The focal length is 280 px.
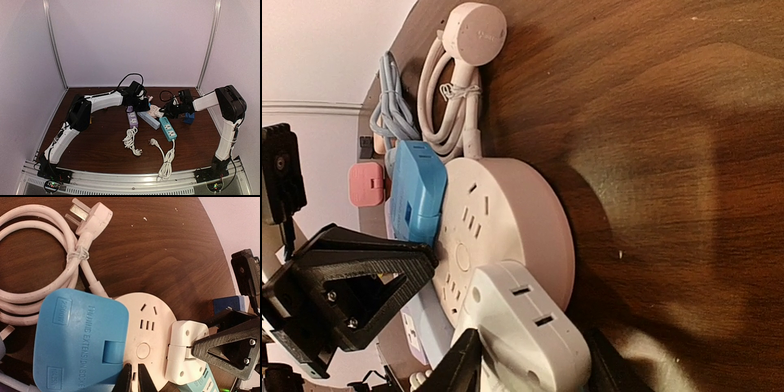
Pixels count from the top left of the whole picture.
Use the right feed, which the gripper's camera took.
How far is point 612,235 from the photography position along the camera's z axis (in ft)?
0.338

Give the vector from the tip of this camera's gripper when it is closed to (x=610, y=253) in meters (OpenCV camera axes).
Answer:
(0.031, -0.031, 0.012)

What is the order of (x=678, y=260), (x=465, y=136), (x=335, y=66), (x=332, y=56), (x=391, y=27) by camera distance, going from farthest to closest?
(x=335, y=66) > (x=332, y=56) > (x=391, y=27) > (x=465, y=136) > (x=678, y=260)

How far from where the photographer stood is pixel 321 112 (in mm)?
626

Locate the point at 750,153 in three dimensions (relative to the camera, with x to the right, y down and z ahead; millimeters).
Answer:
(67, -12, 64)

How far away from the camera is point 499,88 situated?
0.506 feet

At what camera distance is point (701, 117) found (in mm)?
75

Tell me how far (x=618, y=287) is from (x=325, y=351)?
16.5 centimetres

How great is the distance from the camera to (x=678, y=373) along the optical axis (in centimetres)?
7.9

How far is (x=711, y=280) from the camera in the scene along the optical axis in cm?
7.3

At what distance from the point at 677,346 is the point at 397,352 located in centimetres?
53.4

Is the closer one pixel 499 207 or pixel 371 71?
pixel 499 207

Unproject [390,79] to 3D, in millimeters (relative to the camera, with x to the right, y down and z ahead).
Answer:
(-152, -128, 265)

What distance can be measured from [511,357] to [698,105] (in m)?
0.100

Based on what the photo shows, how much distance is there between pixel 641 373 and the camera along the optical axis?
0.298 ft

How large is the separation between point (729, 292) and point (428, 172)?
0.141 m

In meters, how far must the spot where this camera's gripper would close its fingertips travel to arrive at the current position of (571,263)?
0.036

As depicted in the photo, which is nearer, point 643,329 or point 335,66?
point 643,329

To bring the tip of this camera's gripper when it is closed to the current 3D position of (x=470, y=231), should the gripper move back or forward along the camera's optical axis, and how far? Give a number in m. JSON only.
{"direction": "forward", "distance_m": 0.029}

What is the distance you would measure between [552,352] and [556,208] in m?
0.061

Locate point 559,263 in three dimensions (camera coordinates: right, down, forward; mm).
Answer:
(13, 28, 107)

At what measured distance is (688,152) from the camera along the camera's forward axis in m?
0.079

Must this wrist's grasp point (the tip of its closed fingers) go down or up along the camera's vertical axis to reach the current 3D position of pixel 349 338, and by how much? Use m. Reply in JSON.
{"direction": "down", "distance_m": 0.027}

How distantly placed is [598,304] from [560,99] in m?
0.092

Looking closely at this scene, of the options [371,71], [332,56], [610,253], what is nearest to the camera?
[610,253]

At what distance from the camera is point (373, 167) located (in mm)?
367

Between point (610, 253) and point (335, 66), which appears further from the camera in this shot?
point (335, 66)
